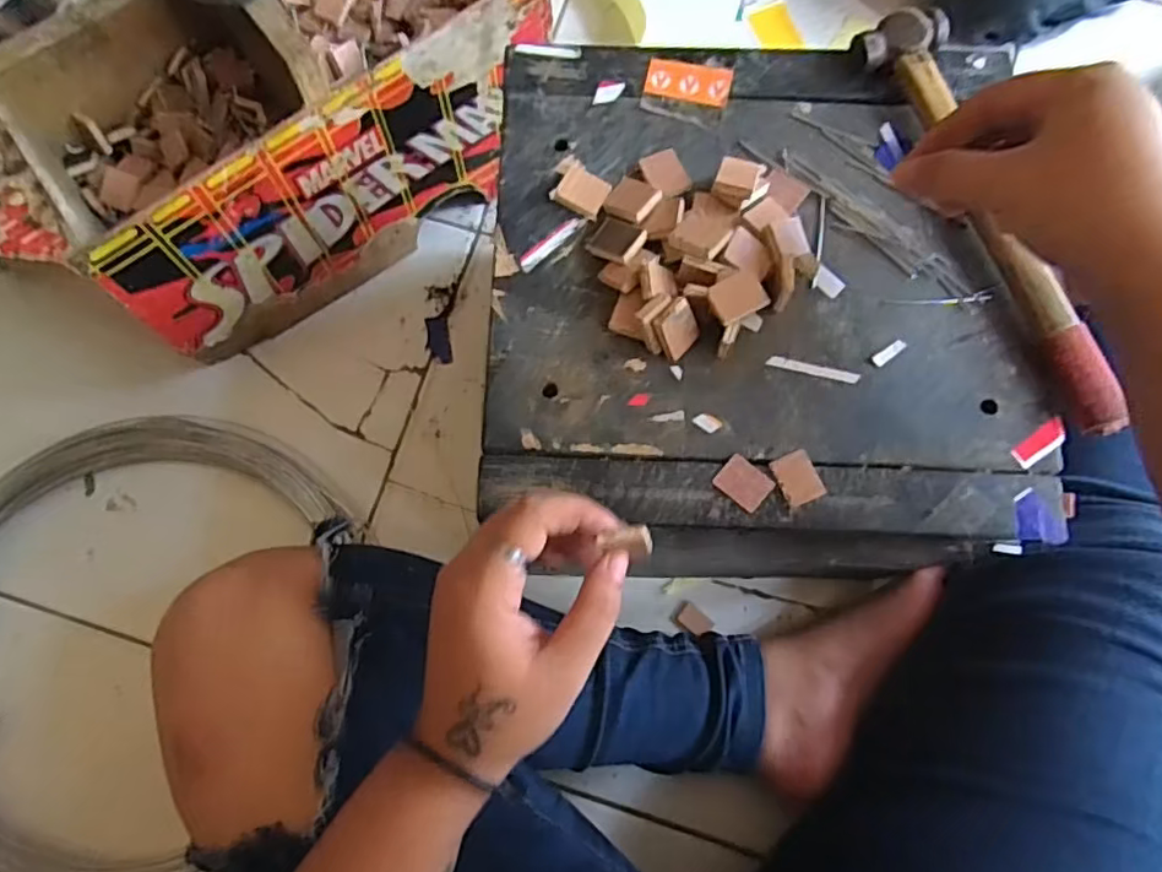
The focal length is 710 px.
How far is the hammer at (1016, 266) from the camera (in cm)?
35.7
